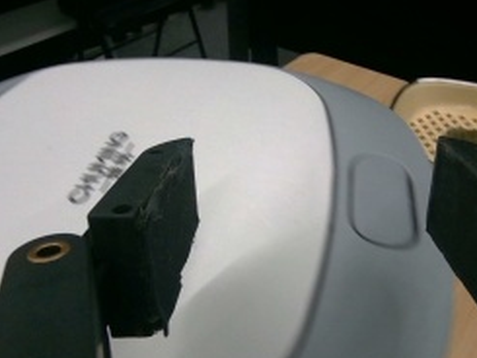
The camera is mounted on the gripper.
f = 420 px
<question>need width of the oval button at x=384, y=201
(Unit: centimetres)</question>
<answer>About 2.2 centimetres.</answer>
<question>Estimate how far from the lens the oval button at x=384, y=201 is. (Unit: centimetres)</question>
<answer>Approximately 13.5 centimetres.</answer>
